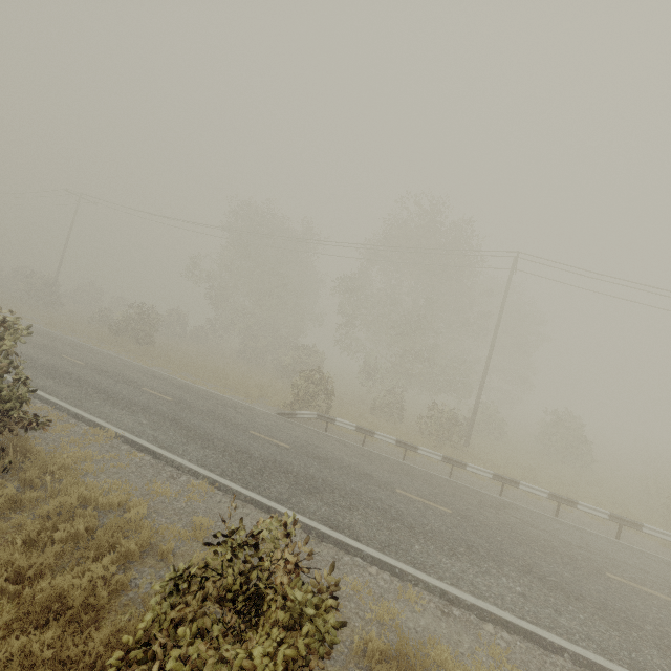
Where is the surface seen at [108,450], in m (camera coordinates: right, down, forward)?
(-6.39, 3.23, 9.44)

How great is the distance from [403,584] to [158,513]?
5.44 metres

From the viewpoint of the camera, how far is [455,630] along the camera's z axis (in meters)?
6.18

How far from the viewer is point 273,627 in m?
3.50

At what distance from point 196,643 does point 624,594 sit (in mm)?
10526

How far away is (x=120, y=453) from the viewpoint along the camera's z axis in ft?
30.9

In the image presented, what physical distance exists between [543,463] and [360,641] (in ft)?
66.4

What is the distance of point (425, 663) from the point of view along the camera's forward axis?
15.9 feet

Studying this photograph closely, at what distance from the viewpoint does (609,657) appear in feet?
20.5

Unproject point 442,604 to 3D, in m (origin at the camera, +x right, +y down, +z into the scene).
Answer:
(2.16, 5.41, 6.75)

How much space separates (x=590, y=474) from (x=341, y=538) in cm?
2151

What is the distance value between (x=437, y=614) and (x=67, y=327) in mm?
30201

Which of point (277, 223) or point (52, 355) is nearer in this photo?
point (52, 355)

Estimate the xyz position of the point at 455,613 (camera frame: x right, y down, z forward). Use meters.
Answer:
(2.35, 5.45, 6.57)

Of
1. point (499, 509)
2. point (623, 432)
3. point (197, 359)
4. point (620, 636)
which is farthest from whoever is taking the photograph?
point (623, 432)

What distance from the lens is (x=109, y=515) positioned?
6871 millimetres

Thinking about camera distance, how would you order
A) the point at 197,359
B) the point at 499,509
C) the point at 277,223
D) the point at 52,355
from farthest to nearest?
1. the point at 277,223
2. the point at 197,359
3. the point at 52,355
4. the point at 499,509

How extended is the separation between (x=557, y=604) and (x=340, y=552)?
15.9 feet

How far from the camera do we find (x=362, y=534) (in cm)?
818

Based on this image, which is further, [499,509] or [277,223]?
[277,223]

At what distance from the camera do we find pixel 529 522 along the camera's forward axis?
37.0 feet

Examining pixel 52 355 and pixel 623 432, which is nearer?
pixel 52 355
